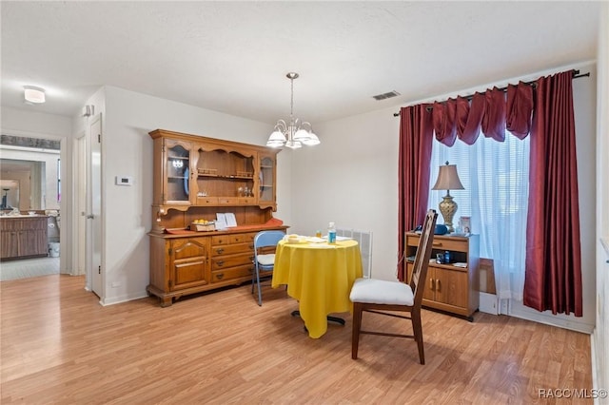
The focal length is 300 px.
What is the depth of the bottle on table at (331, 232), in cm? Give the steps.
Opposite edges: (332, 221), (332, 243)
True size ≈ 21.1 cm
Size in the image = 243 - 221 = 22 px
Depth = focal length · true size / size in the image = 300 · 21.1 / 22 = 287.7 cm
